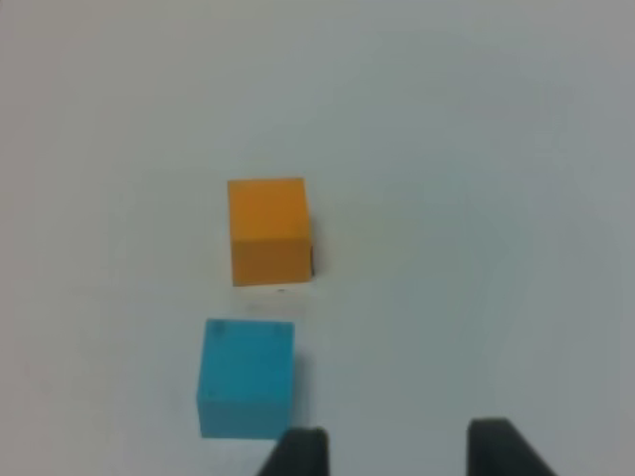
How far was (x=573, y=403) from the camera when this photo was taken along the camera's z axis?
1.283 ft

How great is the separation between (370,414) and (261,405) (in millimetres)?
60

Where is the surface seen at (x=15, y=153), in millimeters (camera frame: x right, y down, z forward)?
(-175, -49, 488)

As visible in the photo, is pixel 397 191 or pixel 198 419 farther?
pixel 397 191

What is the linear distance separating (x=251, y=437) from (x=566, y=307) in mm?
181

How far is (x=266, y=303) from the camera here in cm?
42.5

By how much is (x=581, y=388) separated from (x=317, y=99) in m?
0.25

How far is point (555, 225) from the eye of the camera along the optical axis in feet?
1.53

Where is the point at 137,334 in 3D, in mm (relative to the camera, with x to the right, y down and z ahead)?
(-89, 48, 410)

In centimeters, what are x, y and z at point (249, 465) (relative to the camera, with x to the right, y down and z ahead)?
(-3.0, 10.2, 36.6)

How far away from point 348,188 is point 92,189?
14.6 centimetres

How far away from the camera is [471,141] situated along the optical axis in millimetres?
511

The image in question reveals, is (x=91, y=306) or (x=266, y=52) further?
(x=266, y=52)

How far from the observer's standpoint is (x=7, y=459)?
366mm

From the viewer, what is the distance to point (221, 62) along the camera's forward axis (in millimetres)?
549

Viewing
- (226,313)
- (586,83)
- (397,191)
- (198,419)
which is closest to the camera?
(198,419)

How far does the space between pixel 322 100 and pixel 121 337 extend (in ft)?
0.69

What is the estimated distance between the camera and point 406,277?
439 mm

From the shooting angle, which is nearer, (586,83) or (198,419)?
(198,419)

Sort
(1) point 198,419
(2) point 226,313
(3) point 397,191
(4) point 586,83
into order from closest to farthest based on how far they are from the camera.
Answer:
(1) point 198,419, (2) point 226,313, (3) point 397,191, (4) point 586,83

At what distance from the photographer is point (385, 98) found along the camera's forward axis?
534mm

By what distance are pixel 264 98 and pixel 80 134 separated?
0.376 ft

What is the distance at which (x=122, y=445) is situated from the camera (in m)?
0.37
